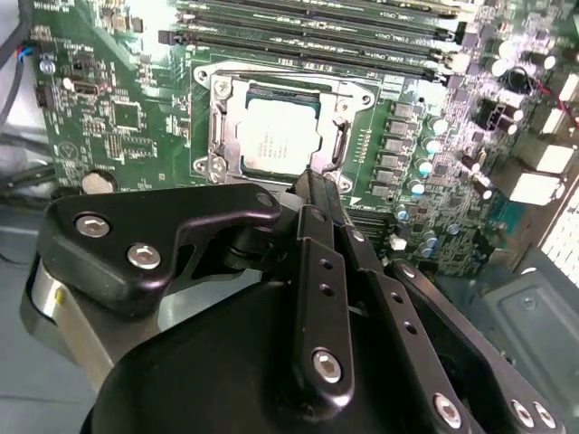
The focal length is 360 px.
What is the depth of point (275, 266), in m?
0.12
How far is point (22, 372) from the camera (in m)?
0.17
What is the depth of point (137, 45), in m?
0.20
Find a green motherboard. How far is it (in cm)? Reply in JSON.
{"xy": [164, 94], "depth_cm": 21.0}
